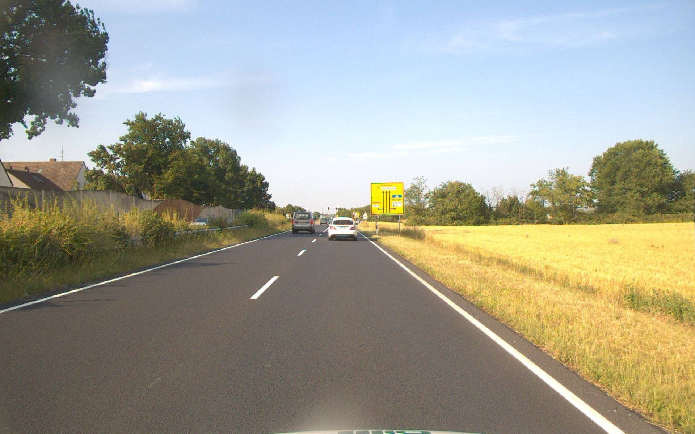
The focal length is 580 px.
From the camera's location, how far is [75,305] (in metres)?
9.90

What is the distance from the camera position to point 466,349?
22.5ft

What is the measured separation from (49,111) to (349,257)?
82.7 ft

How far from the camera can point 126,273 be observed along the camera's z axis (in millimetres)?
15724

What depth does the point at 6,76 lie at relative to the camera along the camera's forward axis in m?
38.0

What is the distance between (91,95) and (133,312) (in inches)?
1353

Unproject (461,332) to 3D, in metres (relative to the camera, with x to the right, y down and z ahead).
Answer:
(1.45, 1.51, 7.81)

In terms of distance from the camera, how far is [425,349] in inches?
271

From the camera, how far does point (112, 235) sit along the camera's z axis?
17.8 meters

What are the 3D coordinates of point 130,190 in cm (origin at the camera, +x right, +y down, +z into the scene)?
(-2430, -244, 6369)

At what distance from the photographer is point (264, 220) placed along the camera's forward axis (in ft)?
181

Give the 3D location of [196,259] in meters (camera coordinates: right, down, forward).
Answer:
(-5.50, 1.53, 20.53)

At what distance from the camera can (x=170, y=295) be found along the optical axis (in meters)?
11.3

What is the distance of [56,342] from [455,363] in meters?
4.80

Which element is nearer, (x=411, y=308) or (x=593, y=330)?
(x=593, y=330)

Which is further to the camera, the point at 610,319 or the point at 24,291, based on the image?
the point at 24,291

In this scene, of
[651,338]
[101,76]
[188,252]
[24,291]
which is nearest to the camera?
[651,338]

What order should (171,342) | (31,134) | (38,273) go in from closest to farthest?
1. (171,342)
2. (38,273)
3. (31,134)

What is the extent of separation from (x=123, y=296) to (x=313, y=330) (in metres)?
4.90

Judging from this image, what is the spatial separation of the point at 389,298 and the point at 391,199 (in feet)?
166

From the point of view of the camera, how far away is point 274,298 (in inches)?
435

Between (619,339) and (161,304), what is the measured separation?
723 centimetres

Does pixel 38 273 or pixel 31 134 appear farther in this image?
pixel 31 134
